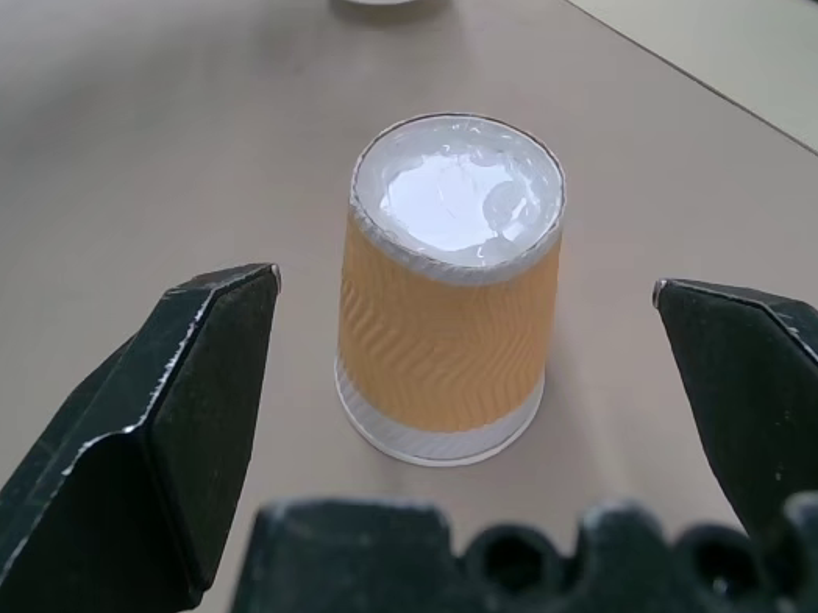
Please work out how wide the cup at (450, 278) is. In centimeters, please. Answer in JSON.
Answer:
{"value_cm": 5.8}
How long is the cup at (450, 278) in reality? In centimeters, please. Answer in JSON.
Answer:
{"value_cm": 10.7}
